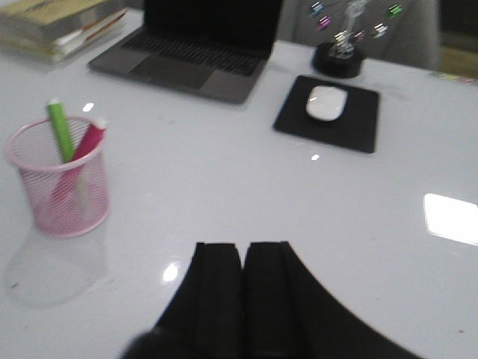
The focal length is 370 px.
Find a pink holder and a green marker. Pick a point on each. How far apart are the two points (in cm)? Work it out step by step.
Pink holder: at (67, 194), depth ≈ 36.6 cm
Green marker: at (55, 108), depth ≈ 38.2 cm
Difference across the image ≈ 9.0 cm
Depth difference = 38.2 − 36.6 = 1.6 cm
Straight-line distance = √(difference across the image² + depth difference²) = √(9.0² + 1.6²) = 9.1 cm
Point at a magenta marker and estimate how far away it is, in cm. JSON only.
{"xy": [93, 134], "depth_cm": 36.3}
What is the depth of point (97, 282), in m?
0.364
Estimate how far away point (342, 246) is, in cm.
42.4
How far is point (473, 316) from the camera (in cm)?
37.0
